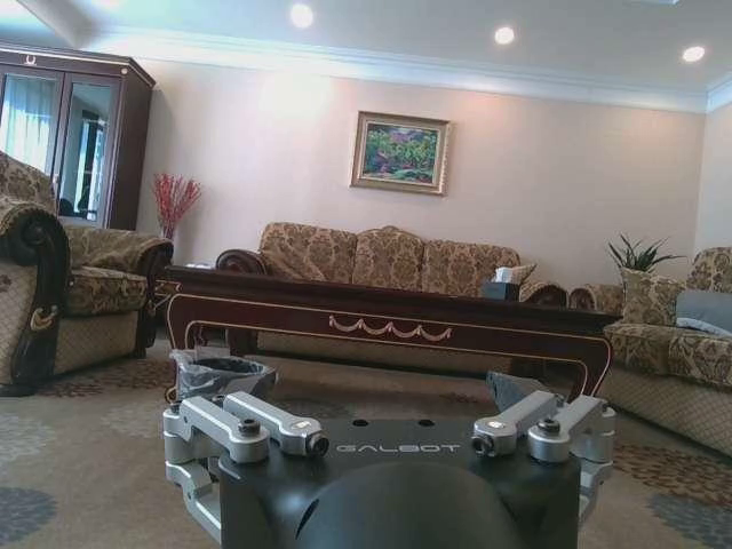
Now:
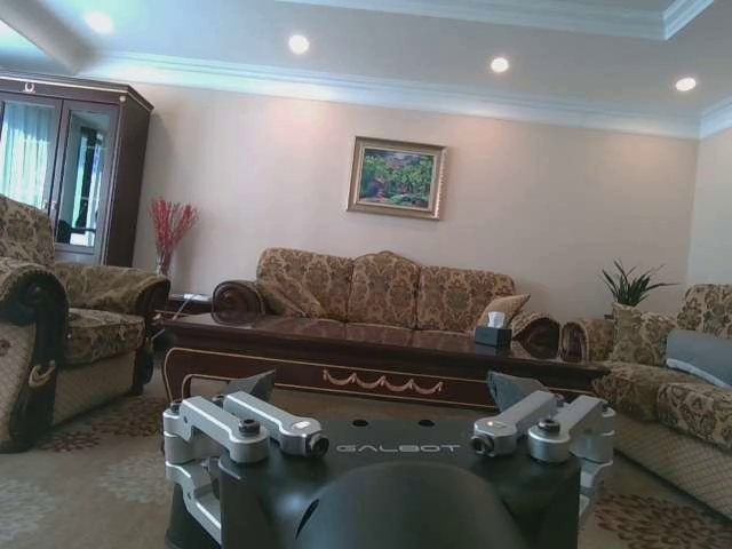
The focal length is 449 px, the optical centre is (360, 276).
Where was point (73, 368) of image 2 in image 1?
[76, 319]
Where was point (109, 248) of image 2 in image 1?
[111, 222]
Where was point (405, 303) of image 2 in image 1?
[409, 277]
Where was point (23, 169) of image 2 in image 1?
[25, 143]
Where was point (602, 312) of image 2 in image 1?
[609, 282]
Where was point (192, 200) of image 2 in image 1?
[195, 176]
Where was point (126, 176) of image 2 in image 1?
[128, 150]
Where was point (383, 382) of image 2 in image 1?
[391, 328]
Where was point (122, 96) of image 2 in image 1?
[124, 69]
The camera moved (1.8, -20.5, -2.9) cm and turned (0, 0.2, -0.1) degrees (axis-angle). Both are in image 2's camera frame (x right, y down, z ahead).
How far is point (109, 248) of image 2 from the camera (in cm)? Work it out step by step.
In image 1: (111, 222)
Lens distortion: small
Corrected for the turn = (111, 222) rotated by (0, -0.2, 0.1) degrees = (109, 221)
Disparity in y = 221 - 248 = -27 px
Pixels from centre = 221 - 276 = -55 px
Depth = (focal length × move down - pixels from centre × move ahead) / disparity = (449 × (-20.5) - (-55) × (-2.9)) / (-27) = (-9204.5 - 159.5) / (-27) = -9364 / (-27) = 346.8 cm
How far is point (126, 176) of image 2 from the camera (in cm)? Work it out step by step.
In image 1: (128, 150)
Lens distortion: small
Corrected for the turn = (128, 150) rotated by (0, -0.2, 0.1) degrees = (126, 149)
Disparity in y = 149 - 176 = -27 px
Pixels from centre = 149 - 276 = -127 px
Depth = (focal length × move down - pixels from centre × move ahead) / disparity = (449 × (-20.5) - (-127) × (-2.9)) / (-27) = (-9204.5 - 368.3) / (-27) = -9572.8 / (-27) = 354.5 cm
